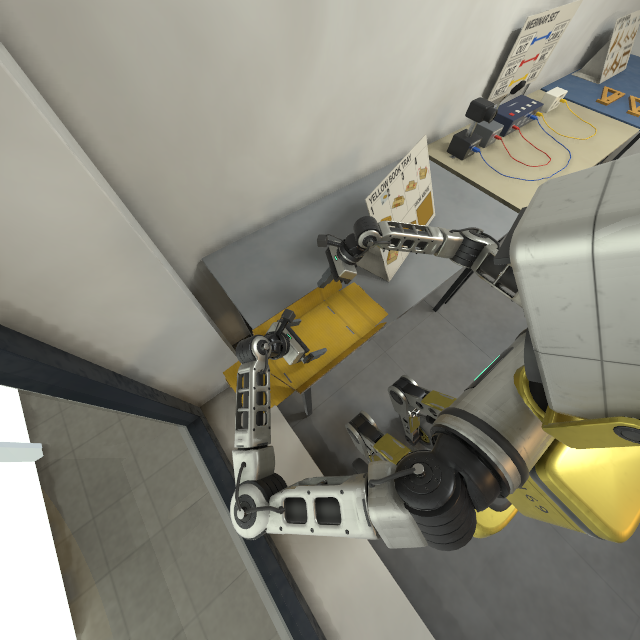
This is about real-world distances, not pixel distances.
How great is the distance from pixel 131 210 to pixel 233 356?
2.123ft

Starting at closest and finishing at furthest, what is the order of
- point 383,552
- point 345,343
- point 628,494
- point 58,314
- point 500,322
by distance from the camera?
1. point 628,494
2. point 58,314
3. point 345,343
4. point 383,552
5. point 500,322

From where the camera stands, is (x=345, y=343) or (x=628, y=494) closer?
(x=628, y=494)

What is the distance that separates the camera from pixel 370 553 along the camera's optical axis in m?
1.022

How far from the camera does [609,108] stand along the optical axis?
154.9 cm

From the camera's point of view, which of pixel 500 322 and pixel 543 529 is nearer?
pixel 543 529

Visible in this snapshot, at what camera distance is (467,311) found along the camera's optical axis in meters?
1.757

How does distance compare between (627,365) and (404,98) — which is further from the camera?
(404,98)

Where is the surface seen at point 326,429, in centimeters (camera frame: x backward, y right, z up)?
(-138.4, 3.6, -60.0)

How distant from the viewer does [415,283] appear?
895 millimetres

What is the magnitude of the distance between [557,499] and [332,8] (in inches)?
44.89

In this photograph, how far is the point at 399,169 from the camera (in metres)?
0.792

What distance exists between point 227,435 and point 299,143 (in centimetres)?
127.0

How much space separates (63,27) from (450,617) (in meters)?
2.095

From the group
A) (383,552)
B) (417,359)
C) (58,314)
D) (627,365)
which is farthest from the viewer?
(417,359)

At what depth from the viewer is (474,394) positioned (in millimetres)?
394

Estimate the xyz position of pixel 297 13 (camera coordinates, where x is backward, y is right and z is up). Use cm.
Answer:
(-61.9, -5.5, 75.1)

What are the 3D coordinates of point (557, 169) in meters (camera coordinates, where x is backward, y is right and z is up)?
(-1.237, 1.163, 0.737)

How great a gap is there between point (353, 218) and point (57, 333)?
3.204ft

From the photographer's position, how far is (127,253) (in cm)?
52.3

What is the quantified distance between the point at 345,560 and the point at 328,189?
154.3 centimetres

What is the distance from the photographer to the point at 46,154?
1.171 feet

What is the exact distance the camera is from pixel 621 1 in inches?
61.35
